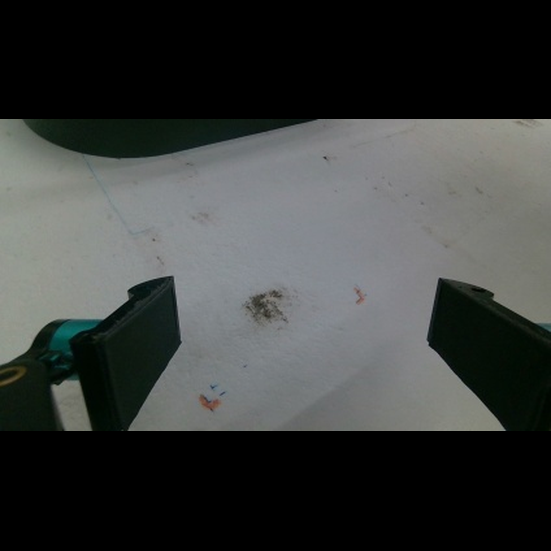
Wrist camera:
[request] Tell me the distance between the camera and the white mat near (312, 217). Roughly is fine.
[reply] about 20 centimetres
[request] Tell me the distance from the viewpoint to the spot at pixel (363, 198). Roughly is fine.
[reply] about 22 centimetres
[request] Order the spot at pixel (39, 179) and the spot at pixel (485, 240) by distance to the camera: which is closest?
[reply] the spot at pixel (39, 179)
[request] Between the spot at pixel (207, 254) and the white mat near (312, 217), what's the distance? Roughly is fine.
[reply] about 8 centimetres
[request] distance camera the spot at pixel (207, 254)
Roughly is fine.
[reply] about 17 centimetres
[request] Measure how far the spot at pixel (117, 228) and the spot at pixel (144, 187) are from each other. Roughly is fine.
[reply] about 4 centimetres
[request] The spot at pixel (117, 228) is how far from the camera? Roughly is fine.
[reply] about 17 centimetres
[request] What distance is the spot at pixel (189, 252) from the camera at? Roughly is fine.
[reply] about 17 centimetres
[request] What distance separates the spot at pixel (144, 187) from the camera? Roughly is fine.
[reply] about 19 centimetres
